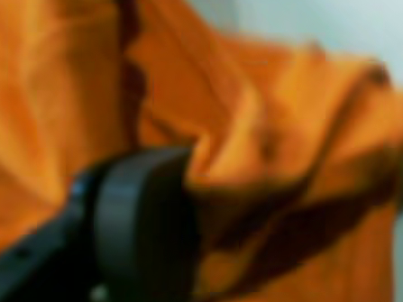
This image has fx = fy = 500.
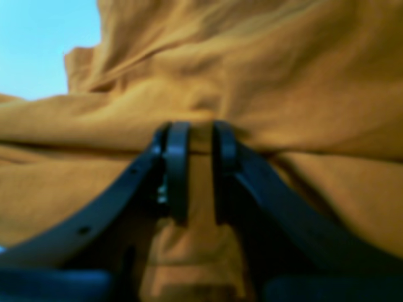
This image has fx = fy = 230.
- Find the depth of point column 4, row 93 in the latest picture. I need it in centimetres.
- 18.1 cm
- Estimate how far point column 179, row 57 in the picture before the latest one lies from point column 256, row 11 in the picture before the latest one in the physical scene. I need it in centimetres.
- 3.0 cm
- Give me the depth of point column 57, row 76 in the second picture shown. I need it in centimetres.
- 16.1 cm
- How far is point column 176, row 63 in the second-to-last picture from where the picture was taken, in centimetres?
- 14.2 cm
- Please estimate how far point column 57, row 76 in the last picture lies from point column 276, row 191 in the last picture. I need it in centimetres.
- 16.7 cm
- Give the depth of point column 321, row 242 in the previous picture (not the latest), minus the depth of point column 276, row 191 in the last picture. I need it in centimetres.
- 6.4 cm
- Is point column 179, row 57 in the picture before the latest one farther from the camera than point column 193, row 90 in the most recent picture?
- yes
